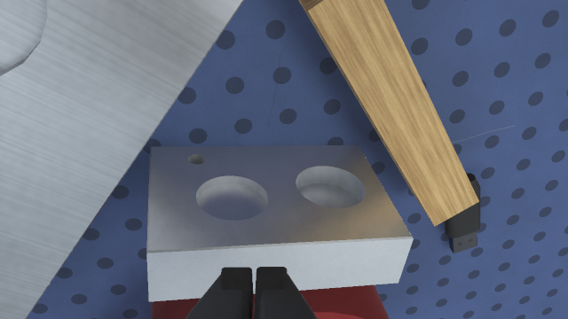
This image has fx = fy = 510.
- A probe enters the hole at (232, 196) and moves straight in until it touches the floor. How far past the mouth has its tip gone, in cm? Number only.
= 0.3
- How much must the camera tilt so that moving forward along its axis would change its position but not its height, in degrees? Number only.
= 54
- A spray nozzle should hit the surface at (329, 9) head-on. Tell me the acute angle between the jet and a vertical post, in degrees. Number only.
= 0
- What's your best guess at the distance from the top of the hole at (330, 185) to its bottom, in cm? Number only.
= 0.8
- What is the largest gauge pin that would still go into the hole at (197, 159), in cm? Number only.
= 0.6
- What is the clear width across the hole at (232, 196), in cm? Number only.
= 2.3
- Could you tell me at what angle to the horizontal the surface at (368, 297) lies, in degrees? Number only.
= 89
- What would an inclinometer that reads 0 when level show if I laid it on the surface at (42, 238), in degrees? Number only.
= 0
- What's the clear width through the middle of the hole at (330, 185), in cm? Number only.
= 2.4
